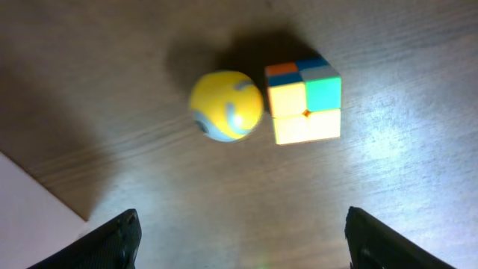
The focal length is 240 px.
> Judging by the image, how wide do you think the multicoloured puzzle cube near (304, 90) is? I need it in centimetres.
Around 4.8 cm
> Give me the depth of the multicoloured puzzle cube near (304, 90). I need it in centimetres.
Around 16.5 cm
